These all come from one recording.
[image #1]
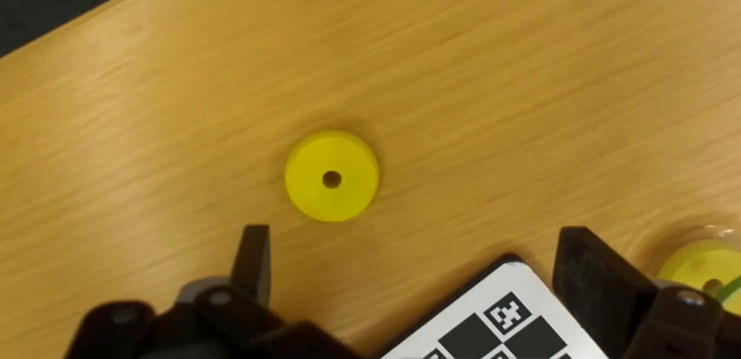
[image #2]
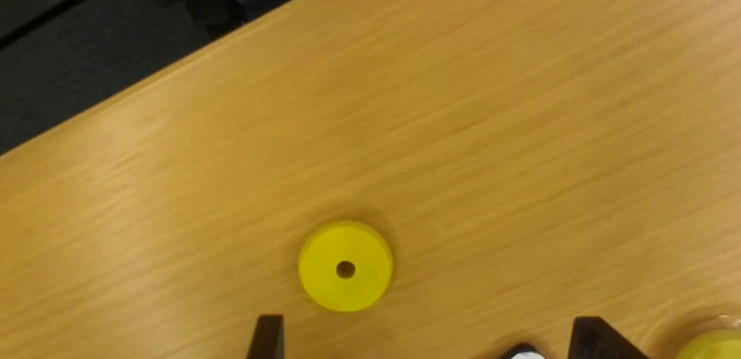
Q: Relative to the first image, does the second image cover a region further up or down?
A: Up.
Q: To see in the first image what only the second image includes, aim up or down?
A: Up.
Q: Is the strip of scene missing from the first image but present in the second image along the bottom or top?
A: Top.
